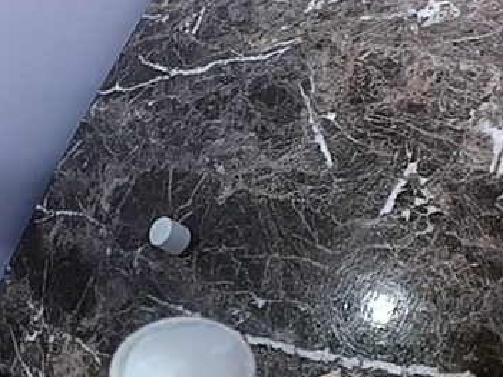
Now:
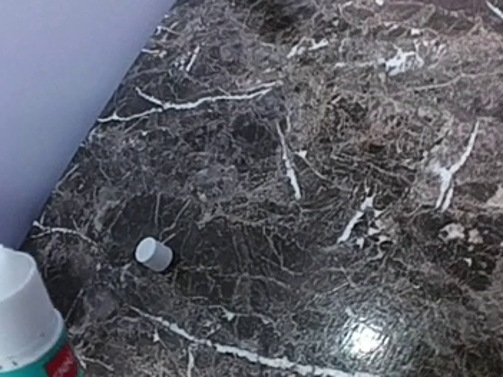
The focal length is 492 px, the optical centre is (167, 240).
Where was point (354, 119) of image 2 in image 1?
[388, 76]
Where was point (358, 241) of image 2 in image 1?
[404, 213]
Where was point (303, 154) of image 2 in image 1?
[331, 116]
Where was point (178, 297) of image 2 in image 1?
[200, 282]
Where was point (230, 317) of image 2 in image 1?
[260, 304]
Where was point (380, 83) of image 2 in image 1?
[413, 36]
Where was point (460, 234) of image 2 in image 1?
out of view
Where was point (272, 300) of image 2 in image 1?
[309, 283]
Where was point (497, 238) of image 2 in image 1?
out of view
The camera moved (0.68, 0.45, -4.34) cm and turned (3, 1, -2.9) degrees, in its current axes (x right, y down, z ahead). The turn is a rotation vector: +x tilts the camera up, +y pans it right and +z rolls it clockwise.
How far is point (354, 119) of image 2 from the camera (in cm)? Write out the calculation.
In image 1: (388, 76)
Lens distortion: too large to triangulate
Depth by eye ~ 35.3 cm
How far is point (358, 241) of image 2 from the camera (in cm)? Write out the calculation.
In image 1: (404, 213)
Lens distortion: too large to triangulate
Depth by eye ~ 30.9 cm
